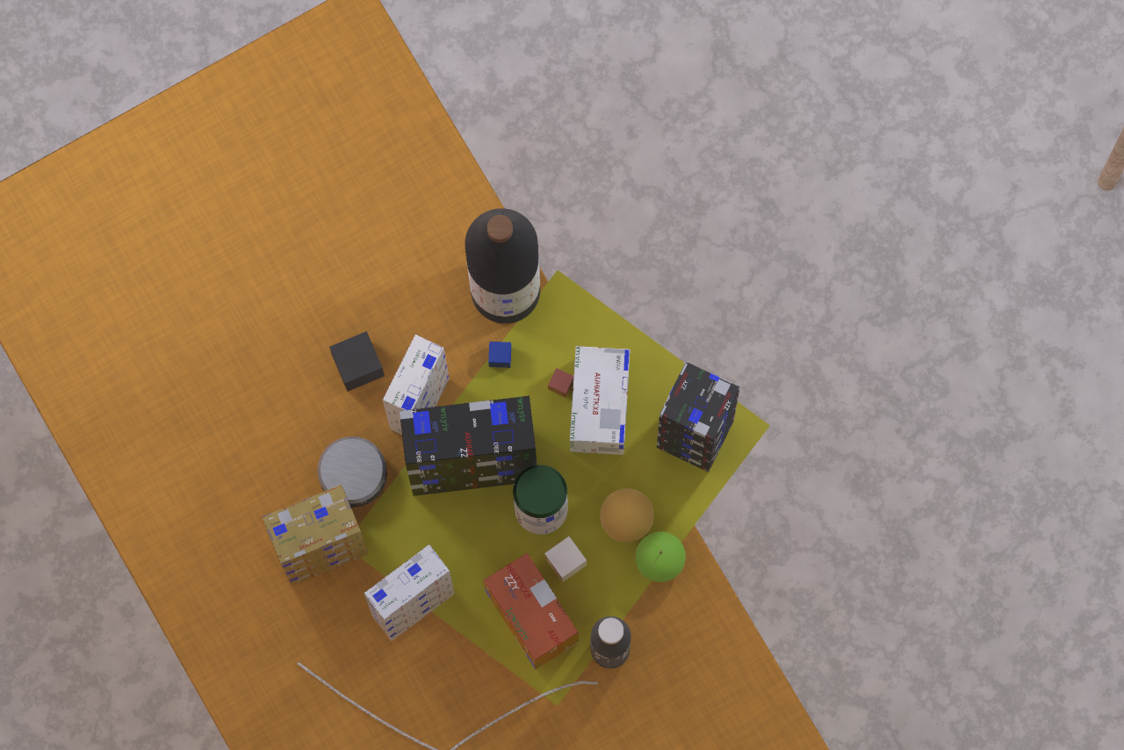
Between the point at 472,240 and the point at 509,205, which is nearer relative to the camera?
the point at 472,240

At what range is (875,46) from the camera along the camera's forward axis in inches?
221.43

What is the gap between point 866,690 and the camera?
5415 millimetres

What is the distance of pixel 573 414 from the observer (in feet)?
15.221

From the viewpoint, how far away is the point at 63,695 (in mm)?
5422

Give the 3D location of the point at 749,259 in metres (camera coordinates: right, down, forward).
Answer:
(0.277, -0.170, 5.555)

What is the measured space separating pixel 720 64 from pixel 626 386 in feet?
3.596

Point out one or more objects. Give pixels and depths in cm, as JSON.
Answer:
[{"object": "box", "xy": [697, 416], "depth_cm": 450.2}]

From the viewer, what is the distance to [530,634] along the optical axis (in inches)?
179.93

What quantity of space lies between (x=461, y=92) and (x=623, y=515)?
3.877 feet

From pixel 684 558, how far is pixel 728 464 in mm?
143

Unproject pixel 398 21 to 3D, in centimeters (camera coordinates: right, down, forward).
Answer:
(-24.5, -53.0, 563.8)

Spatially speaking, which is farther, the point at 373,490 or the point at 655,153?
the point at 655,153

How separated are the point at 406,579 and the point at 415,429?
0.180 m

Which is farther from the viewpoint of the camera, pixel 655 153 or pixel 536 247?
pixel 655 153

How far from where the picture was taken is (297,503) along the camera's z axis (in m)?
4.523

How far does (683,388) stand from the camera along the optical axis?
451.0 cm

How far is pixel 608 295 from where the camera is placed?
554.5 cm
